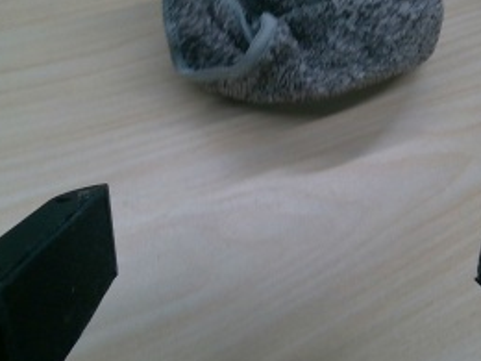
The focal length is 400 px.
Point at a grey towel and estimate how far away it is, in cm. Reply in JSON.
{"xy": [291, 28], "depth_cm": 16.8}
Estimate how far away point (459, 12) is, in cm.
24.1
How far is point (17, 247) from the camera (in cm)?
6.6
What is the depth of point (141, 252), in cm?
15.1
